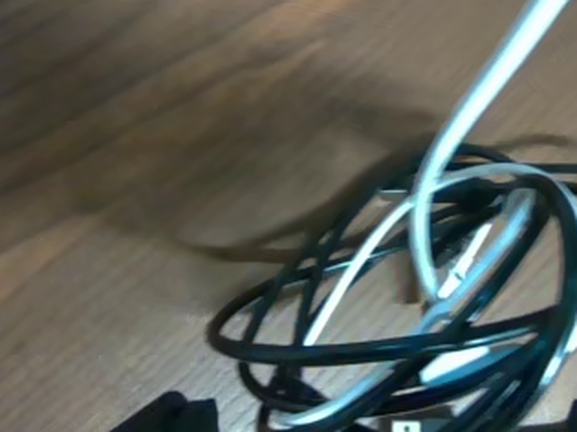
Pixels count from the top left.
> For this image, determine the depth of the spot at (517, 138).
About 26 cm.
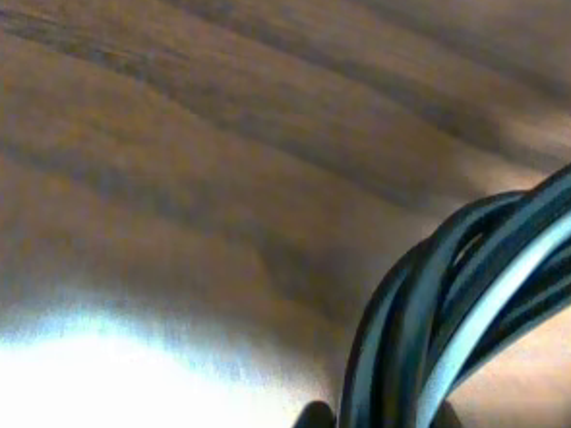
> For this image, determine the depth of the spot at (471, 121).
About 9 cm.
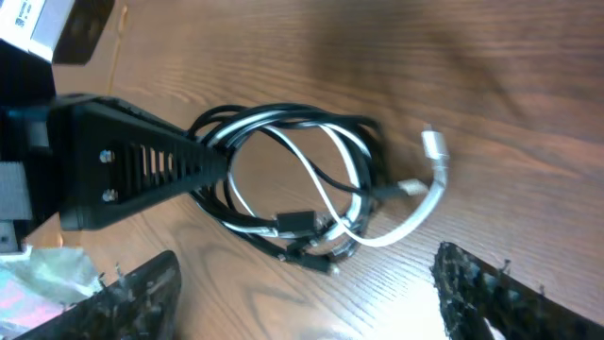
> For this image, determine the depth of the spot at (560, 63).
About 20 cm.
